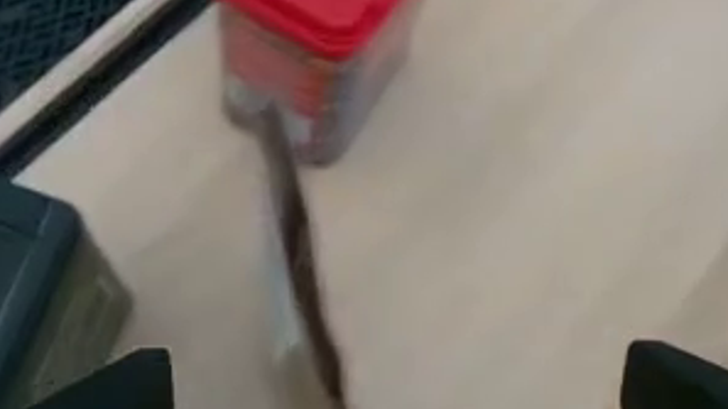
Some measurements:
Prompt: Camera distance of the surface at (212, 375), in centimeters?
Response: Depth: 24.7 centimeters.

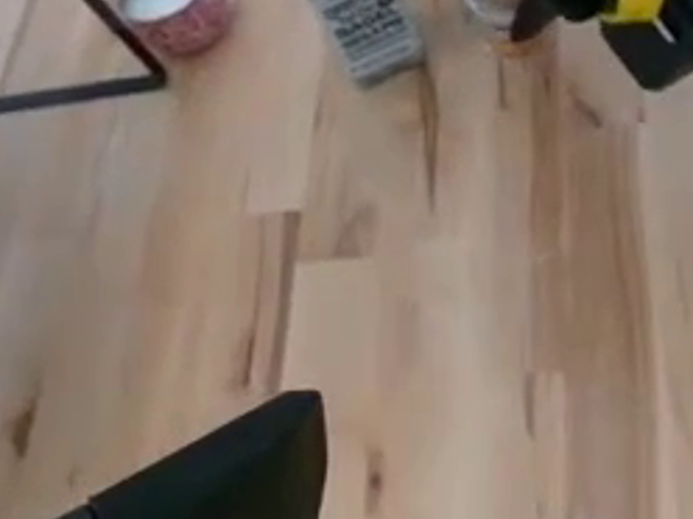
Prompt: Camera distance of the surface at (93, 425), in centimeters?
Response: Depth: 46.2 centimeters.

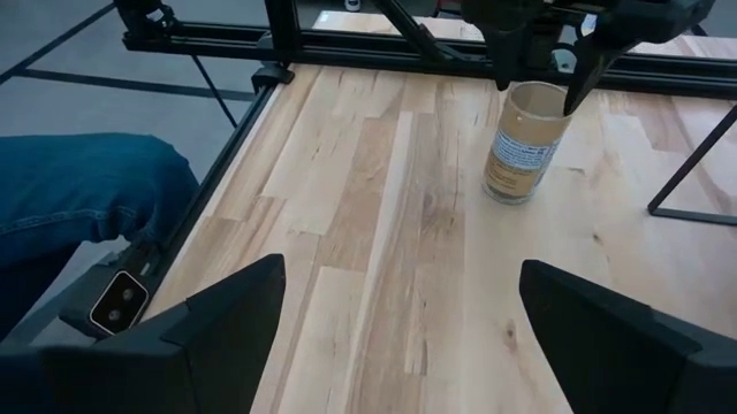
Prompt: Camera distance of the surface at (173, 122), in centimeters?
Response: Depth: 169.8 centimeters.

